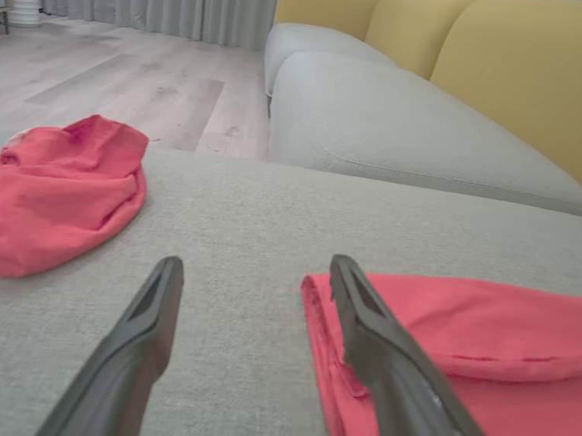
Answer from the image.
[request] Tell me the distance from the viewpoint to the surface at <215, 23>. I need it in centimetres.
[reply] Around 334.5 cm
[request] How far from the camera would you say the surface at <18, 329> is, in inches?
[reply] Around 7.3 in
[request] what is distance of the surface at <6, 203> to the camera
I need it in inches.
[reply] Around 8.2 in
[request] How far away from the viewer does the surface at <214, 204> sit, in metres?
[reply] Around 0.327 m
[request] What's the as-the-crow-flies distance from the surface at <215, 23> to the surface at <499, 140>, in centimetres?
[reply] Around 316.4 cm
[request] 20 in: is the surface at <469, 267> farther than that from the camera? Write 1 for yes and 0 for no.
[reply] 0
